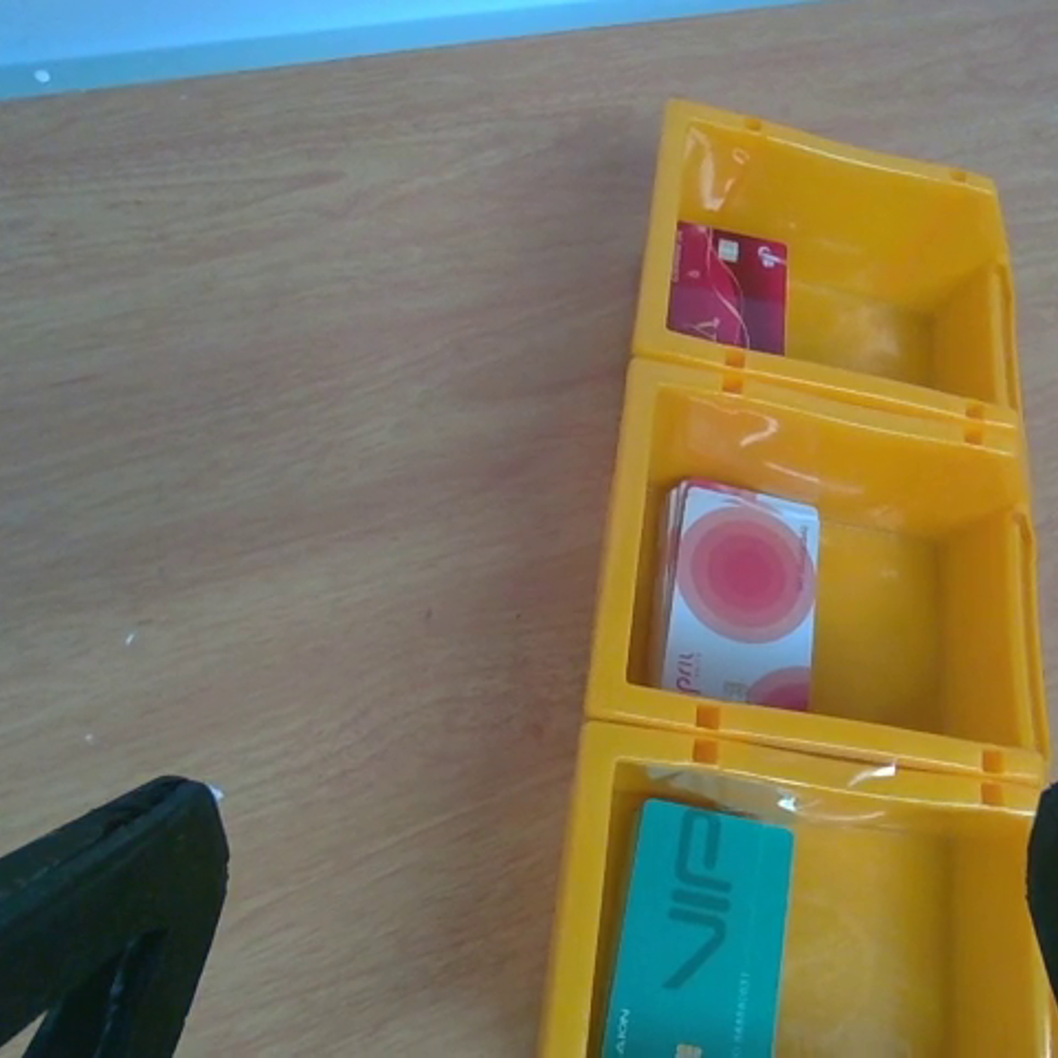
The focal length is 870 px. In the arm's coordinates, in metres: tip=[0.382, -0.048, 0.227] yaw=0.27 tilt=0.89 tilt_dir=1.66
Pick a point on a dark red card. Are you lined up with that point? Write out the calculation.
Dark red card: at (726, 276)
Spot straight below the gripper: (491, 876)
Offset right in the image ~ 0.080 m
Offset up in the image ~ 0.235 m
Image right, in the arm's axes = (cos(yaw), sin(yaw)) = (cos(0.27), sin(0.27)) = (0.964, 0.267)
Image up, in the arm's axes = (-sin(yaw), cos(yaw)) = (-0.267, 0.964)
Move = offset right * image right + offset up * image up = 0.080 * (0.964, 0.267) + 0.235 * (-0.267, 0.964) = (0.014, 0.248) m
New position = tip + move = (0.382, -0.048) + (0.014, 0.248) = (0.396, 0.200) m
Distance to move = sqrt(0.014**2 + 0.248**2) = 0.248 m
Lined up (within 0.02 m)? 0.248 >= 0.02, so no
